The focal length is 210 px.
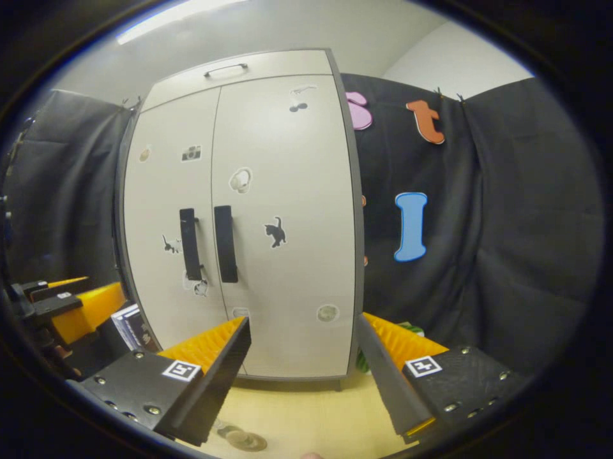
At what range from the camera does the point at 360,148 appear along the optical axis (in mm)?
677

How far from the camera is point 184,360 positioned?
7.2 cm

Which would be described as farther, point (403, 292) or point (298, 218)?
point (403, 292)

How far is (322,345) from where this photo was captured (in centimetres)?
35.3

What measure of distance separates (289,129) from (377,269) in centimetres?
59.4

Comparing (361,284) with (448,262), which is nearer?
(361,284)

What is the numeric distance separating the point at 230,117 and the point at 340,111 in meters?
0.21

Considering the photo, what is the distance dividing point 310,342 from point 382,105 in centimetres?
96.1

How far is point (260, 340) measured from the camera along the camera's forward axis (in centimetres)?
35.8

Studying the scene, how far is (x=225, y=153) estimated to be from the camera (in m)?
0.33

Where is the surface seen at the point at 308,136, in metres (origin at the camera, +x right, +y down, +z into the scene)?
(0.004, -0.185, 0.323)

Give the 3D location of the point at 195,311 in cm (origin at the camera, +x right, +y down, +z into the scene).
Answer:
(-23.5, 19.6, 35.3)

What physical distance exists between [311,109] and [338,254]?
0.995 ft

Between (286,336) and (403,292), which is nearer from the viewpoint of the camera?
(286,336)

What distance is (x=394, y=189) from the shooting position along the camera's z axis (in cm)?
68.0

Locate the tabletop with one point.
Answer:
(299, 415)

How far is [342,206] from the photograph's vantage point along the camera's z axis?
0.33m

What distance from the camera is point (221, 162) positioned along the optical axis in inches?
13.01
